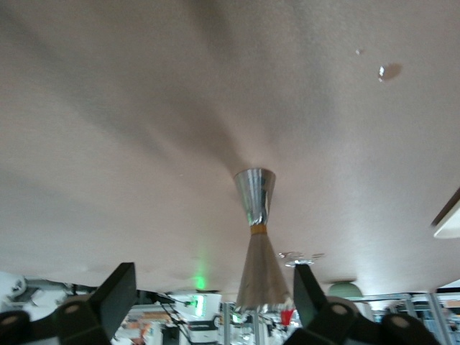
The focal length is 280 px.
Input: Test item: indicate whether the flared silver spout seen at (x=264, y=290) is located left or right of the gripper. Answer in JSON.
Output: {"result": "right"}
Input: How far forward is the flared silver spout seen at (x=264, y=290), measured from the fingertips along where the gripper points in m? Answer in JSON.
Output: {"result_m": 0.034}
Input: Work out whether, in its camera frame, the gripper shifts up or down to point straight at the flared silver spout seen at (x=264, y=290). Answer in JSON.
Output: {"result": "down"}
